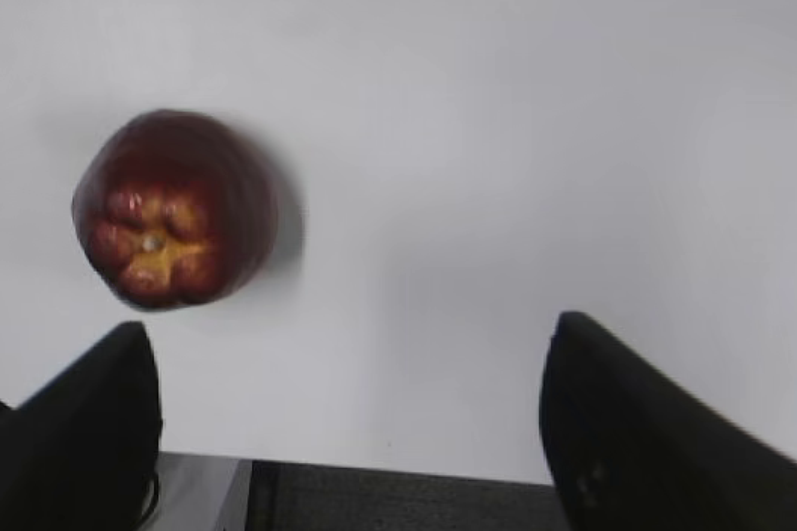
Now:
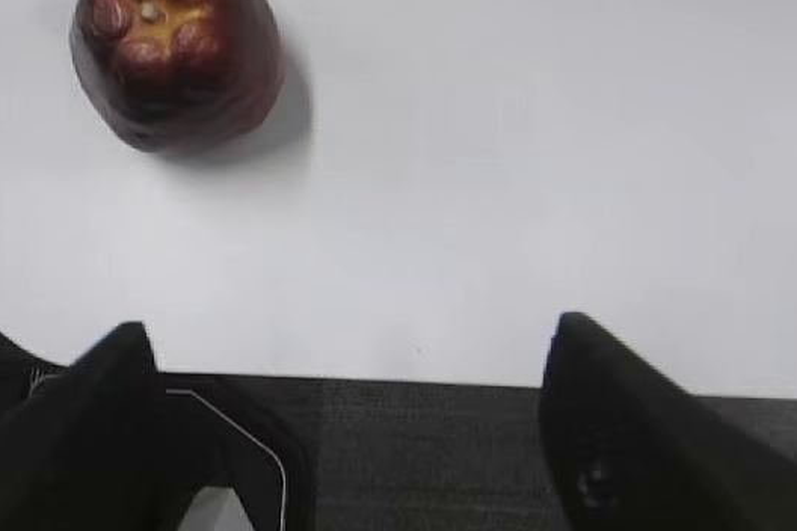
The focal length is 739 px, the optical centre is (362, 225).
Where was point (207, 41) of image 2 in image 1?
[204, 274]
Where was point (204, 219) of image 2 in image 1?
[204, 327]
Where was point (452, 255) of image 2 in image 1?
[427, 369]
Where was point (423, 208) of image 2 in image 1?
[404, 327]
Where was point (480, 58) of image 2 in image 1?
[467, 189]
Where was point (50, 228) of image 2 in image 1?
[64, 330]
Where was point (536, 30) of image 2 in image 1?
[523, 165]
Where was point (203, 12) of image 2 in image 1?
[200, 248]
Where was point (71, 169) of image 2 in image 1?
[79, 278]
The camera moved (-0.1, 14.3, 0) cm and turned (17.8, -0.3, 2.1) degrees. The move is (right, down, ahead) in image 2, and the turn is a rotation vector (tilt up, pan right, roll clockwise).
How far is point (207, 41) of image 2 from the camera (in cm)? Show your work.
In image 1: (204, 274)
Lens distortion: small
Corrected for the turn = (204, 274) rotated by (-17.8, 0.3, -2.1) degrees = (203, 524)
Shift in y = 524 − 41 = 483 px
Pixels from centre = 524 − 225 = 299 px
Depth = (focal length × move down − pixels from centre × move ahead) ÷ shift = (739 × 14.3 − 299 × 0) ÷ 483 = (10567.7 − 0) ÷ 483 = 10567.7 ÷ 483 = 21.9 cm
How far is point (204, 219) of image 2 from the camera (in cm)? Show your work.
In image 1: (204, 327)
Lens distortion: small
Corrected for the turn = (204, 327) rotated by (-17.8, 0.3, -2.1) degrees = (201, 586)
Shift in y = 586 − 219 = 367 px
Pixels from centre = 586 − 225 = 361 px
Depth = (focal length × move down − pixels from centre × move ahead) ÷ shift = (739 × 14.3 − 361 × 0) ÷ 367 = (10567.7 − 0) ÷ 367 = 10567.7 ÷ 367 = 28.8 cm
